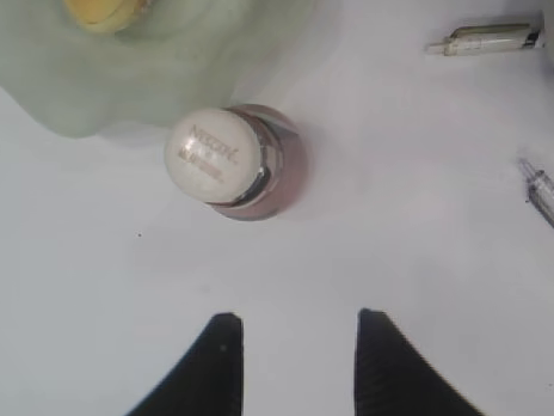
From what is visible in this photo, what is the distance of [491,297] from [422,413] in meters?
0.29

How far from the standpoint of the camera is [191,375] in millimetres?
92

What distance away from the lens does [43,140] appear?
372 millimetres

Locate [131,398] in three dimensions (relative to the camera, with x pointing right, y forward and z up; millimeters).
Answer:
(-91, 375, -120)

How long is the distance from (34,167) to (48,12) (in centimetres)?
9.5

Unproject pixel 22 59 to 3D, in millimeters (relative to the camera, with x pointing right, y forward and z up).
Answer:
(-143, 333, 83)

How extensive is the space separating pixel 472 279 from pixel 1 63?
293mm

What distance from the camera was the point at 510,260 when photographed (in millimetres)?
346

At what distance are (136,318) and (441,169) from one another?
8.21 inches

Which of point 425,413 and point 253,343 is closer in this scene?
point 425,413

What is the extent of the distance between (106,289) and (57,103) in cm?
11.9

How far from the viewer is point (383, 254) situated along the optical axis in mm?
353

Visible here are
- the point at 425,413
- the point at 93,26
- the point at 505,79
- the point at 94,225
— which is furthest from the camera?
the point at 94,225

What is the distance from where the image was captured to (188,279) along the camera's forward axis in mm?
367

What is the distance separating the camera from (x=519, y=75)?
0.34 m

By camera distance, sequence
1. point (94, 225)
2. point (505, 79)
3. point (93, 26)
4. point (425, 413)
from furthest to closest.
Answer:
1. point (94, 225)
2. point (505, 79)
3. point (93, 26)
4. point (425, 413)

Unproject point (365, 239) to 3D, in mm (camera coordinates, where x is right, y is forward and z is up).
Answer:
(54, 354, -19)

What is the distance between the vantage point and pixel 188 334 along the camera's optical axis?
0.37 metres

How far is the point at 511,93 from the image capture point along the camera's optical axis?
34.1 cm

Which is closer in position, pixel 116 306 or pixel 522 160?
pixel 522 160

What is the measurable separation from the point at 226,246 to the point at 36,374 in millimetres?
148

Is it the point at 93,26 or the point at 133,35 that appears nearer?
the point at 93,26

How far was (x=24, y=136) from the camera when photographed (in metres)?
0.37
